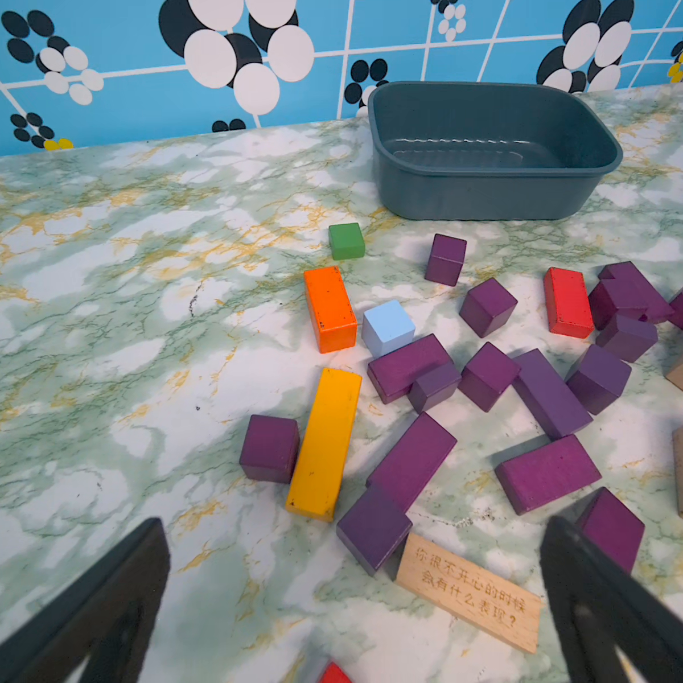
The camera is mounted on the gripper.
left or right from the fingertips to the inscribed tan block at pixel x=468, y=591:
right
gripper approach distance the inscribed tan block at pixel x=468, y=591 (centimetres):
6.0
